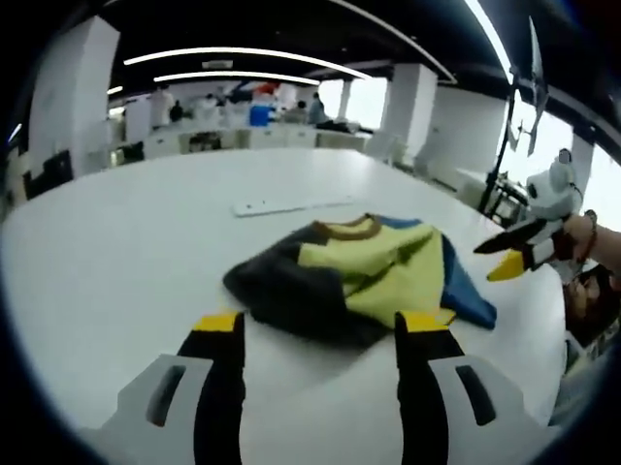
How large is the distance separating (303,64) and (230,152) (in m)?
5.847

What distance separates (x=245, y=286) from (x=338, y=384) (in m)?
0.128

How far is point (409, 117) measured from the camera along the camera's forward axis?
3.423 m

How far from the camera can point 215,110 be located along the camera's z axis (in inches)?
64.18

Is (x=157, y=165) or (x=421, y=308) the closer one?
(x=421, y=308)

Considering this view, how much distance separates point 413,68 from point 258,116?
137.01 inches

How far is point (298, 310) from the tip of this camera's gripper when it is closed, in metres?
0.046

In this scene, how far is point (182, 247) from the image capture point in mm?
244

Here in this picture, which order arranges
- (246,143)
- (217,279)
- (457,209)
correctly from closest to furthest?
(217,279) → (457,209) → (246,143)

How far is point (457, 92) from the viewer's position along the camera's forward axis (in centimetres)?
312.7

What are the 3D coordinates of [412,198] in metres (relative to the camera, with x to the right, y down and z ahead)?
(0.276, -0.091, 0.557)

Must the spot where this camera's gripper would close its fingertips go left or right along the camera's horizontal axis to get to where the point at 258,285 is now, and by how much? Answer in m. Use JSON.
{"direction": "left", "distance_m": 0.054}

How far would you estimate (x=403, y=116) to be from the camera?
11.662 feet

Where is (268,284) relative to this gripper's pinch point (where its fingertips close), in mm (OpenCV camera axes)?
(-42, -1, 51)

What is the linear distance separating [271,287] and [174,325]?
4.30 inches

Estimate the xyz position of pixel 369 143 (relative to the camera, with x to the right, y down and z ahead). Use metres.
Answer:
(0.622, -1.049, 2.339)

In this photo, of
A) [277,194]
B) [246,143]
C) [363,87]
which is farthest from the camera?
[363,87]

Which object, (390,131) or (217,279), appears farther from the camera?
(390,131)

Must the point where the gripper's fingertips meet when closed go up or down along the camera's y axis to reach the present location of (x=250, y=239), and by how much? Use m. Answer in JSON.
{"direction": "up", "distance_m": 0.035}

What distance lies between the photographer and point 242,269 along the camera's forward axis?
0.695 feet

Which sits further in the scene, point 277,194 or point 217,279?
point 277,194

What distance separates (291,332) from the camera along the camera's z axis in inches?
6.75

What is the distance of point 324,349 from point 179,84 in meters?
6.731

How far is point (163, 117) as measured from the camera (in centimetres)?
241.1

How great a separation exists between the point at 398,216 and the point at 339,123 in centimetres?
248.3

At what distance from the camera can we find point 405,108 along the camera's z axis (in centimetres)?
346.5

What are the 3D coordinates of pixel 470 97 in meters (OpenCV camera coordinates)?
(3.355, -2.920, 2.918)
